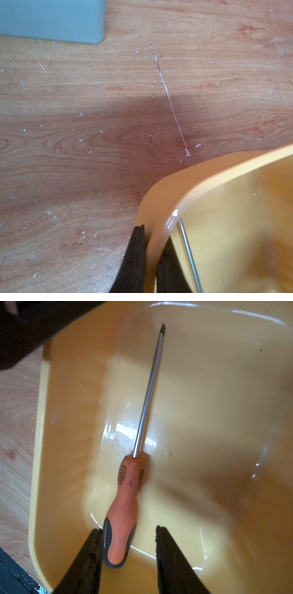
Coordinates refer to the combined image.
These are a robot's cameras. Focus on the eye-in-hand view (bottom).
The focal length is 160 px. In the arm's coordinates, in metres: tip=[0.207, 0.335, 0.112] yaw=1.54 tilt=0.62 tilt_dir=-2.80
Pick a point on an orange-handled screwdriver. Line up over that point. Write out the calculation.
Orange-handled screwdriver: at (127, 498)
Going straight down, the gripper lands at: (147, 509)
Gap right in the image ~ -0.014 m
Gap up in the image ~ 0.012 m
Image right, in the arm's axes = (cos(yaw), sin(yaw)) = (cos(1.54), sin(1.54)) = (0.031, 1.000)
Image up, in the arm's axes = (-sin(yaw), cos(yaw)) = (-1.000, 0.031)
Move = gap right * image right + gap up * image up = -0.014 * (0.031, 1.000) + 0.012 * (-1.000, 0.031) = (-0.012, -0.014) m
Target = tip + move = (0.207, 0.335) + (-0.012, -0.014) = (0.195, 0.321) m
Distance to move = sqrt((-0.012)**2 + (-0.014)**2) = 0.018 m
Lined up already (within 0.02 m)? 0.018 < 0.02, so yes
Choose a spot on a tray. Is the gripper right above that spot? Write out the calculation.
Tray: at (217, 402)
Going straight down, the gripper lands at: (147, 509)
Gap right in the image ~ 0.058 m
Gap up in the image ~ 0.084 m
Image right, in the arm's axes = (cos(yaw), sin(yaw)) = (cos(1.54), sin(1.54)) = (0.031, 1.000)
Image up, in the arm's axes = (-sin(yaw), cos(yaw)) = (-1.000, 0.031)
Move = gap right * image right + gap up * image up = 0.058 * (0.031, 1.000) + 0.084 * (-1.000, 0.031) = (-0.082, 0.061) m
Target = tip + move = (0.207, 0.335) + (-0.082, 0.061) = (0.125, 0.396) m
Distance to move = sqrt((-0.082)**2 + 0.061**2) = 0.102 m
Lined up (within 0.02 m)? 0.102 >= 0.02, so no
